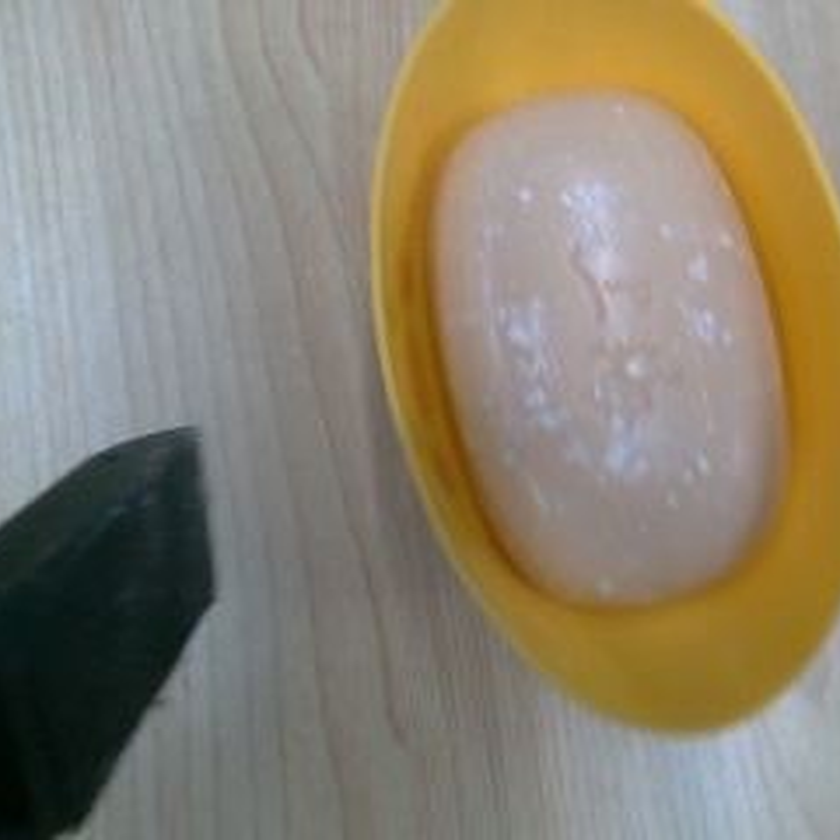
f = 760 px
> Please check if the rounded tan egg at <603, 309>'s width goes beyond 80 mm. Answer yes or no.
No
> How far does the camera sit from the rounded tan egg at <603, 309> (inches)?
4.9 in
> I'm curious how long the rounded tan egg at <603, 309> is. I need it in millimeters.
91 mm
